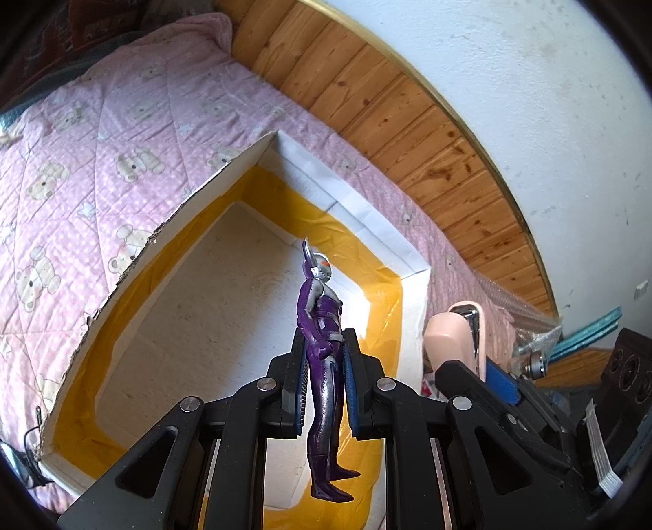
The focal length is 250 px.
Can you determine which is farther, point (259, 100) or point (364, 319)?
point (259, 100)

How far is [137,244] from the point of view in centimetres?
20.3

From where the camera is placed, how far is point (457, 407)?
0.062 m

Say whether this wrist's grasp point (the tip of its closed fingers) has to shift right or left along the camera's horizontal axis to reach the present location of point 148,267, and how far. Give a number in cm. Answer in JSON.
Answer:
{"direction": "left", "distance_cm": 10.6}

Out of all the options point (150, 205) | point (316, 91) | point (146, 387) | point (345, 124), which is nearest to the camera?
point (146, 387)

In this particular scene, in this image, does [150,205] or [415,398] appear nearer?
[415,398]

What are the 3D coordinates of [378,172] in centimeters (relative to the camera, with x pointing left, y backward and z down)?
(-12.4, -52.5, -22.0)

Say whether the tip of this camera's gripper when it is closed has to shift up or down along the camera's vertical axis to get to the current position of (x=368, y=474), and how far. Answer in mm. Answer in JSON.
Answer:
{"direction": "down", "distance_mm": 130}

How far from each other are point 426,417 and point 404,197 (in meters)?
0.548

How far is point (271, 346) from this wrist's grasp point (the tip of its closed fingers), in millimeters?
140

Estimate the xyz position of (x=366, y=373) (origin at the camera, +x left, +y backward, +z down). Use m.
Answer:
(-0.016, -0.086, 0.038)

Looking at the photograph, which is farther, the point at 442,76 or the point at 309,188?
the point at 442,76

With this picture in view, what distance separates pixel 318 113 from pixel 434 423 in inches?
22.95

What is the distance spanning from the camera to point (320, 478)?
8.6 centimetres

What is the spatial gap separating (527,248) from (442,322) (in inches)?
26.69

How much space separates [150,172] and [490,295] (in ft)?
3.030

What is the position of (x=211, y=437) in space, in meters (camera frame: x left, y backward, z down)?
(0.036, -0.063, 0.054)

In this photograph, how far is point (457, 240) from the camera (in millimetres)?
625

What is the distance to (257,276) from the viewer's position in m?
0.273

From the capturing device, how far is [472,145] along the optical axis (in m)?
0.423

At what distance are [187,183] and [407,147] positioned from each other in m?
0.449

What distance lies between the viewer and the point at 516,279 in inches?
25.07

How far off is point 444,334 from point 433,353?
13mm

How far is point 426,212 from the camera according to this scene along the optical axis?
1.953ft

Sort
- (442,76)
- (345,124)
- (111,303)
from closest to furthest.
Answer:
(111,303), (442,76), (345,124)

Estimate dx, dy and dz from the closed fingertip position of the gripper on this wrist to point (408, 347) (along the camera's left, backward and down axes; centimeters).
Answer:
(-8.2, -9.1, 3.8)

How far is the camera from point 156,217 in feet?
0.736
